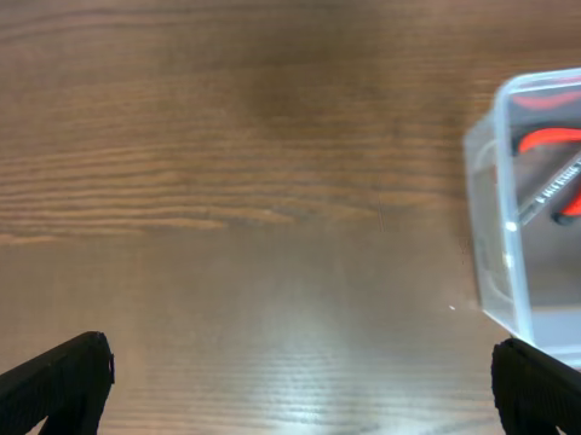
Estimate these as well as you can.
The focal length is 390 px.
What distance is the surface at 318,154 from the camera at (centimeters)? 35.0
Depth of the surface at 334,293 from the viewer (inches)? 13.5
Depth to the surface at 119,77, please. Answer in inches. 14.5
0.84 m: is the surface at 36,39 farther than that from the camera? no
